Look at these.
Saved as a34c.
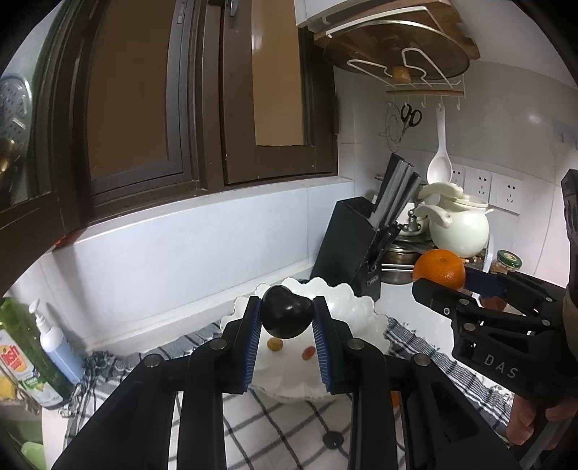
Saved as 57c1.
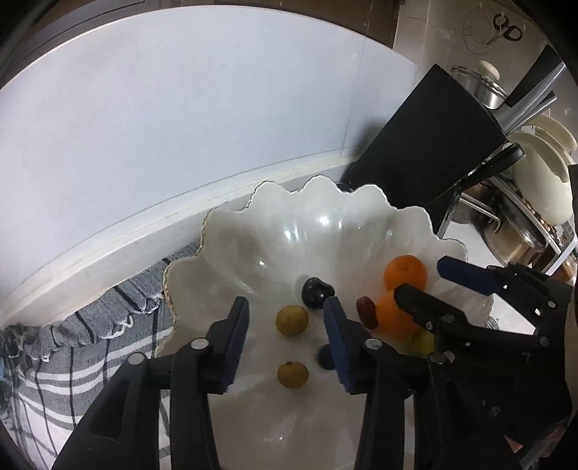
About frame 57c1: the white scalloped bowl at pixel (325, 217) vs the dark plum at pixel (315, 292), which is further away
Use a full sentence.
Of the white scalloped bowl at pixel (325, 217) and the dark plum at pixel (315, 292), the one farther from the camera is the white scalloped bowl.
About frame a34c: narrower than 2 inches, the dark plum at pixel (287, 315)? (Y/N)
Y.
